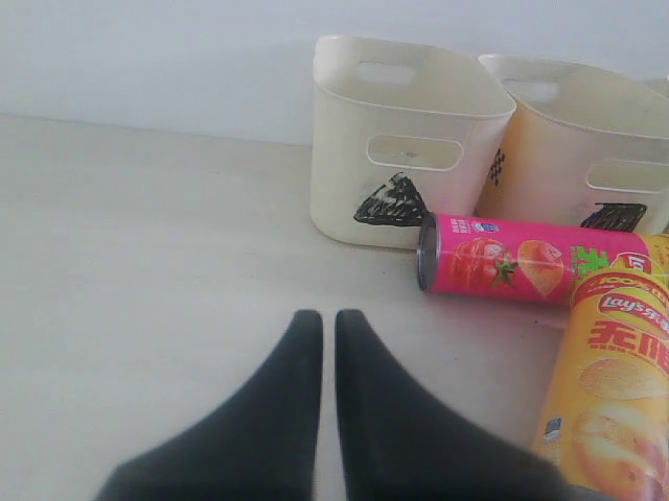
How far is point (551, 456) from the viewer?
26.1 cm

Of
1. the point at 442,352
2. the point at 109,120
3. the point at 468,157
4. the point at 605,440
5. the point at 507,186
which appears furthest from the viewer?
the point at 109,120

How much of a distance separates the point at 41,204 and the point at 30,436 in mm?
265

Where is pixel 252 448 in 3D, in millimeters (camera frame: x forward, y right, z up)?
(61, -9, -26)

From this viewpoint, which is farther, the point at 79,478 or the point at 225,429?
the point at 79,478

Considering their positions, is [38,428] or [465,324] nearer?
[38,428]

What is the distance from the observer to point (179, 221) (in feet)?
1.621

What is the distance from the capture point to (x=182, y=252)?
45.3cm

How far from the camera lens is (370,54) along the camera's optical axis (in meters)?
0.624

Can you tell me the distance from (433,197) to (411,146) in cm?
4.9

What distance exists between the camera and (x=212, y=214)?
51.2cm

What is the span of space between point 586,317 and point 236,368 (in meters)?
0.239

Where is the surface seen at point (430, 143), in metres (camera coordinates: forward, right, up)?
(0.442, 0.084, 0.072)

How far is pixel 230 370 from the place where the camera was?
34.8cm

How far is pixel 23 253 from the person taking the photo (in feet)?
1.403

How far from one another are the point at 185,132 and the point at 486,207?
15.61 inches

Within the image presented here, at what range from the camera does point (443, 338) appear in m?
0.391

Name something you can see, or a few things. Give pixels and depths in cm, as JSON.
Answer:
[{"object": "pink tube", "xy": [522, 259], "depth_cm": 39.6}, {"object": "yellow tube", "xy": [613, 385], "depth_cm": 28.2}, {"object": "triangle bin", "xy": [402, 193], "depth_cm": 44.8}]
